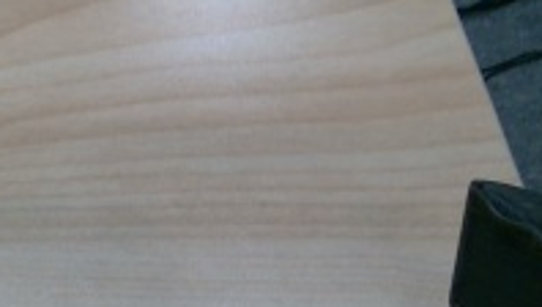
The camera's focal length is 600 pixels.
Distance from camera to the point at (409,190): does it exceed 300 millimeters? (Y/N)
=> N
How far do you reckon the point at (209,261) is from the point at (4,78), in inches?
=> 3.0 inches
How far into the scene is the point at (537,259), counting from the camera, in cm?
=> 8.3 centimeters
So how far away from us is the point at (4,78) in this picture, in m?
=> 0.152 meters
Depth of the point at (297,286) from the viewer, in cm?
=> 12.8 centimeters
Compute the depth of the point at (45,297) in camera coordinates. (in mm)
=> 118 millimeters
